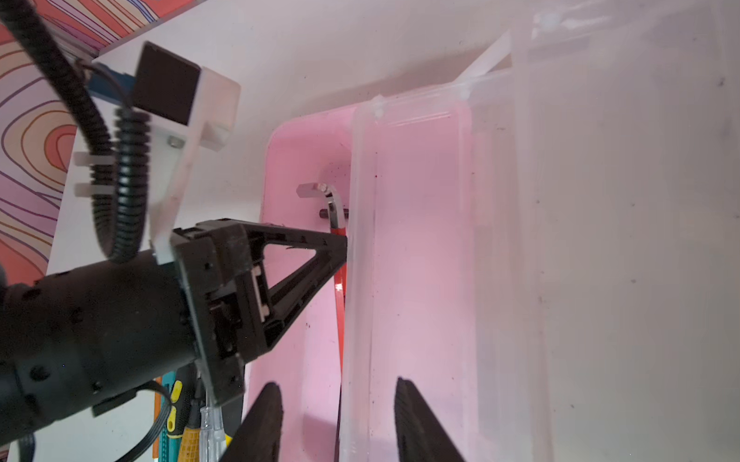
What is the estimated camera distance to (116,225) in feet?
0.33

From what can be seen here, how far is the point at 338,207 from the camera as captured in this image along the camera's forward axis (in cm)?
25.3

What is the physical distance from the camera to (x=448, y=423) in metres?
0.16

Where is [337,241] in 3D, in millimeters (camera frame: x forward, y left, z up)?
(201, 22, -6)

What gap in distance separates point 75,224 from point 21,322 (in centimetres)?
54.2

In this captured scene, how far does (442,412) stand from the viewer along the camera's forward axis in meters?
0.17

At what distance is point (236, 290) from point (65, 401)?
0.233ft

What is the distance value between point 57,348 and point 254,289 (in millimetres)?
73

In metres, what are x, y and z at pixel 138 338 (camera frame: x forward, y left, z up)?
(0.119, 0.095, -0.041)

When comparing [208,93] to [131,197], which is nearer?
[131,197]

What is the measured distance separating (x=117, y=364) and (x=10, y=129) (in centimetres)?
70.3

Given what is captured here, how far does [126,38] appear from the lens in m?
0.55

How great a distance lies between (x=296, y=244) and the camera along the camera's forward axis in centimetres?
17.2

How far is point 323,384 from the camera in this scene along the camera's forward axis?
0.892ft

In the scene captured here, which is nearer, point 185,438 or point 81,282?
point 81,282

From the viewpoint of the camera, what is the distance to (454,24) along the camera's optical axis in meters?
0.28

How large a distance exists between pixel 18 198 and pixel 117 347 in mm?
678

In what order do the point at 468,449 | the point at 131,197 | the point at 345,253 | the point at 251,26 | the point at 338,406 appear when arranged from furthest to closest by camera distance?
the point at 251,26 → the point at 338,406 → the point at 345,253 → the point at 468,449 → the point at 131,197

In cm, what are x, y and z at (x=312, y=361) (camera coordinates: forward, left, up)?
(27.9, 5.3, -10.9)

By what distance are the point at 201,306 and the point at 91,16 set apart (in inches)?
28.13

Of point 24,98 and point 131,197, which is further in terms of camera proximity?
point 24,98

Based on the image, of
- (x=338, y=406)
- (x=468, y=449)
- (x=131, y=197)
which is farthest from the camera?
(x=338, y=406)

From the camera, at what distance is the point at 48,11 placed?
493 millimetres
